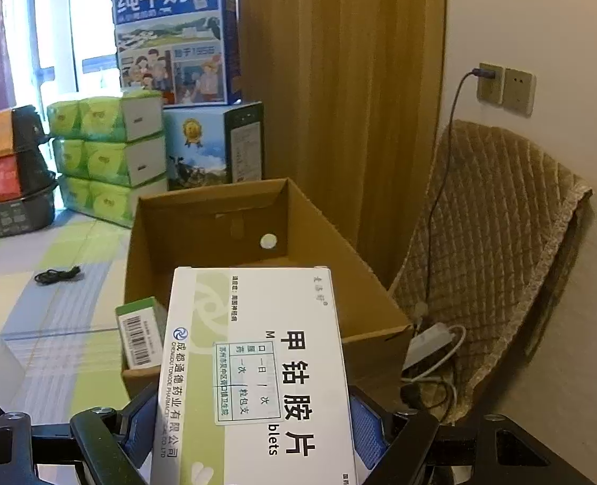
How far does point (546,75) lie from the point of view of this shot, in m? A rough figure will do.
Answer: 0.60 meters.
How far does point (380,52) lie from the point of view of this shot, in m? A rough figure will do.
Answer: 0.84 meters.
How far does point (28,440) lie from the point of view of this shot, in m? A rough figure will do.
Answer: 0.06 meters.
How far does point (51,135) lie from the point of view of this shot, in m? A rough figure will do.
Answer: 0.69 meters.
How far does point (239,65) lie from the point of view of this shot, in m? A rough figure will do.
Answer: 0.73 meters.
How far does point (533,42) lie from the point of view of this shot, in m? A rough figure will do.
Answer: 0.60 meters.
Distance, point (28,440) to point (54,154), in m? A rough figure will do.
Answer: 0.85 meters.
